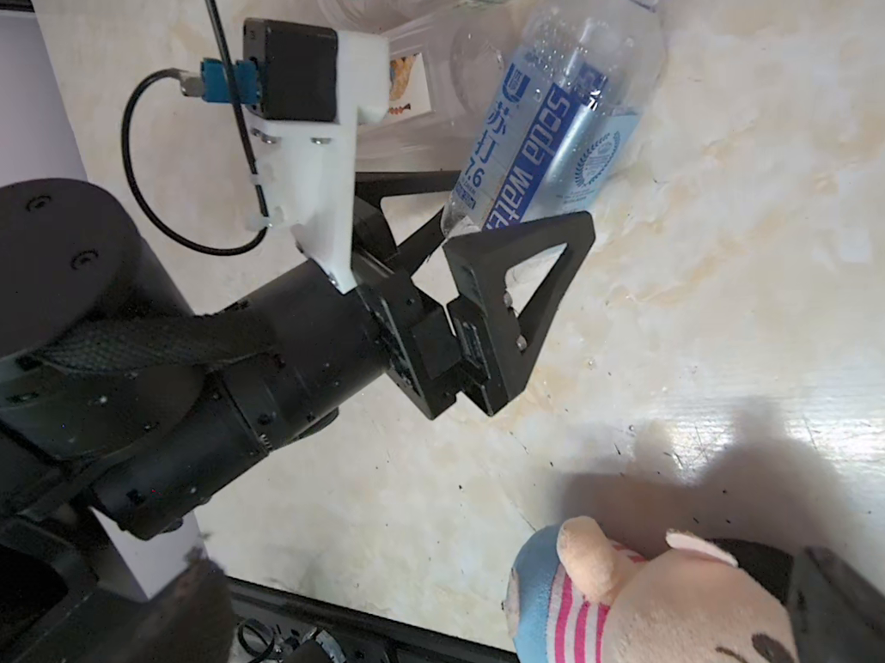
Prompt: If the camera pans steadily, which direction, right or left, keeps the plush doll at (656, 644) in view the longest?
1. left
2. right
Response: 2

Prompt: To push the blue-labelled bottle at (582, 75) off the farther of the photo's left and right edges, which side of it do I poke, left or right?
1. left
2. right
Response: 2

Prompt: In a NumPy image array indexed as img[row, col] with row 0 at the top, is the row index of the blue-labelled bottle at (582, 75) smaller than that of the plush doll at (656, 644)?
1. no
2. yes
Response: 2

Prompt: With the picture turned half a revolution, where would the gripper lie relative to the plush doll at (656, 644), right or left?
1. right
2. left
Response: 1

